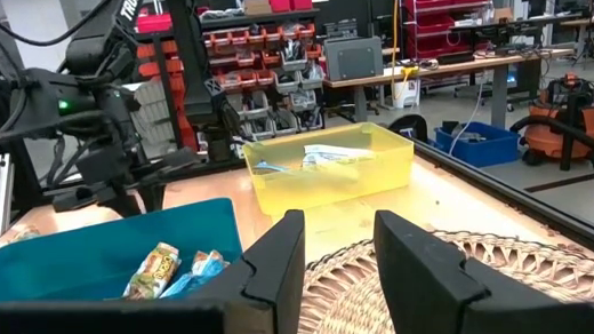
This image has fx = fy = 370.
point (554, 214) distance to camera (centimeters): 43.7
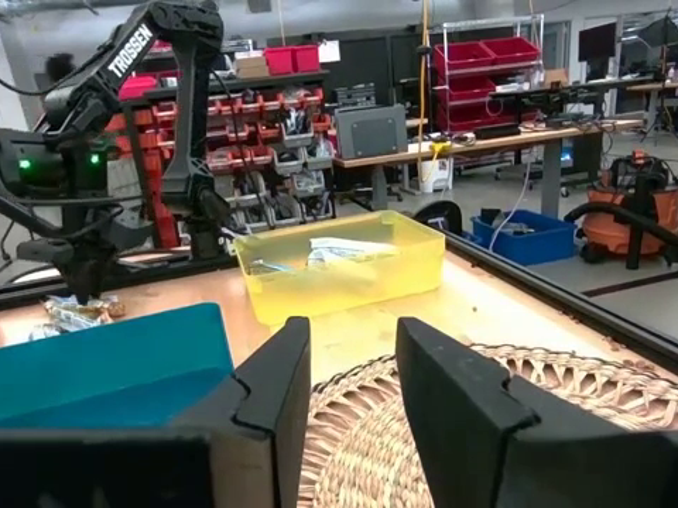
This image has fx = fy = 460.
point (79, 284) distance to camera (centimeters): 58.3
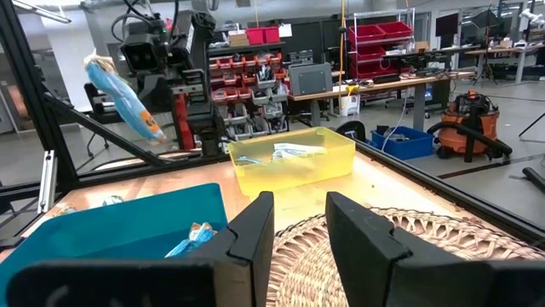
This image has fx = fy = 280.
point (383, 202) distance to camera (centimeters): 46.5
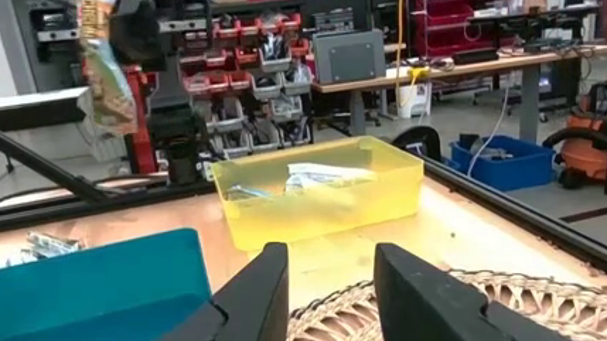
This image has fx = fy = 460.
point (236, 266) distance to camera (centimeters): 51.9
